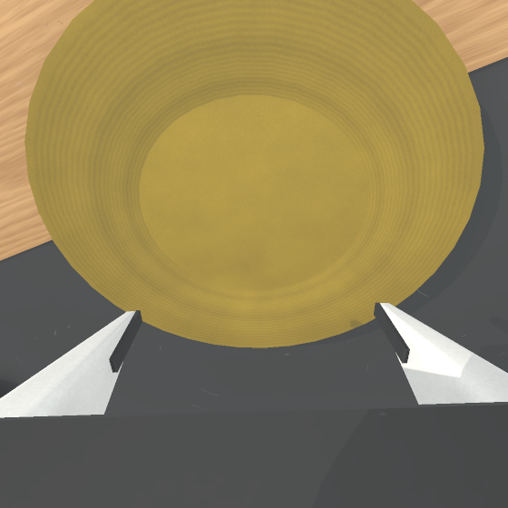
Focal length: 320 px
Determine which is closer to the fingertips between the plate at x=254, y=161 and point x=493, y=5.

The fingertips lie closer to one of the plate at x=254, y=161 and point x=493, y=5: the plate at x=254, y=161.

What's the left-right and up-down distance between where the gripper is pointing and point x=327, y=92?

The alignment correction needed for point x=327, y=92 in the gripper's frame is 2.8 centimeters to the right and 6.3 centimeters up.

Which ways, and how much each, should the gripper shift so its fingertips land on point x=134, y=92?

From the current fingertip position, point x=134, y=92 is reached by moving 4.6 centimeters to the left, 6.3 centimeters up and 5.4 centimeters forward.

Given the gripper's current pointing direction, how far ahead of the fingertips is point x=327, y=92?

Ignoring sideways offset, point x=327, y=92 is ahead of the fingertips along the approach axis by 5.5 centimeters.

